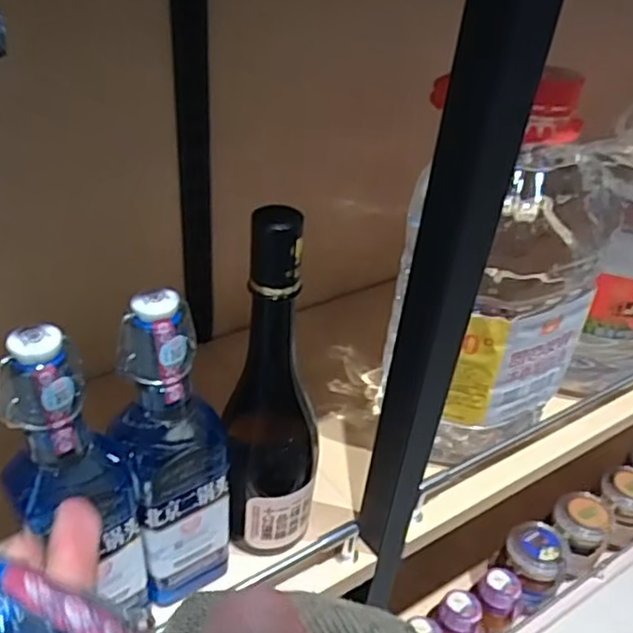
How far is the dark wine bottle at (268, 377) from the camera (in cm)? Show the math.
Edges: (258, 207), (284, 552)
Physical span: about 24.1 cm
Span in the image = sqrt((284 - 258)^2 + (552 - 207)^2) = 346 px
Focal length: about 650 px
Depth = focal length * physical span / span in the image = 650 * 24.1 / 346 = 45.3 cm
